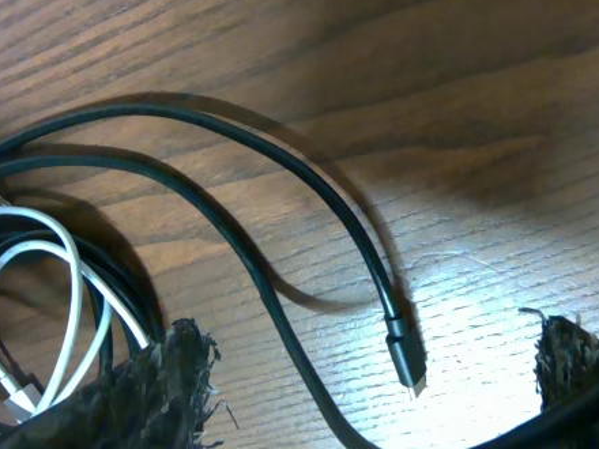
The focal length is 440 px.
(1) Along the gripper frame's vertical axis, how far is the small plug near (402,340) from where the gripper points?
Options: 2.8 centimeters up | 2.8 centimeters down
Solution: 2.8 centimeters down
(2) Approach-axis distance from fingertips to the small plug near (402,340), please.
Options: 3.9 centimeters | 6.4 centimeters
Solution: 3.9 centimeters
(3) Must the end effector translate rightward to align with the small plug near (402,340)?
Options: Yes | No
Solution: Yes
